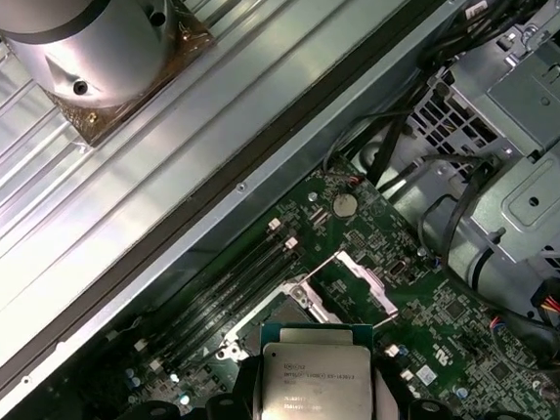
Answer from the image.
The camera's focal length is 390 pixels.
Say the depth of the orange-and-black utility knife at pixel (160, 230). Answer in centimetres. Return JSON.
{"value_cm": null}

Point to a chip. Return JSON.
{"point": [314, 390]}

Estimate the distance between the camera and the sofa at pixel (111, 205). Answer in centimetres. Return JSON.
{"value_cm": null}

